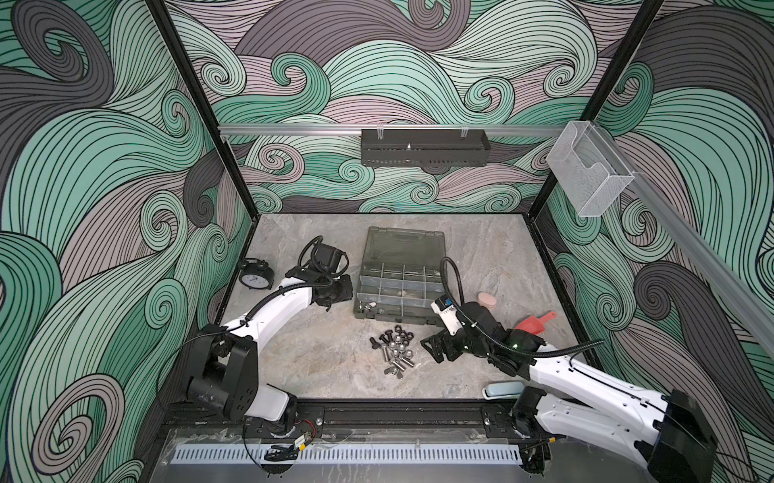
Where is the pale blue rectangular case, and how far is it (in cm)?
(496, 390), 76.3 cm
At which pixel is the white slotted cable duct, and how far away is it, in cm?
(479, 453), 71.3 cm
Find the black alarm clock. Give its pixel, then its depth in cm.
(256, 274), 93.8 cm
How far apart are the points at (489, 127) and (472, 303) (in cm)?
63.7
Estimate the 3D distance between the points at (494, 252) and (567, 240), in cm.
25.2
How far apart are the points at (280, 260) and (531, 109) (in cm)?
99.4
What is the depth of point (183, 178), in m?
0.83
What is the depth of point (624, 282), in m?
0.82
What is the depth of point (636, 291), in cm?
78.4
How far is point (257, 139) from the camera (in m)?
1.01
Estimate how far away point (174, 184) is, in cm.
79.8
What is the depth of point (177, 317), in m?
0.82
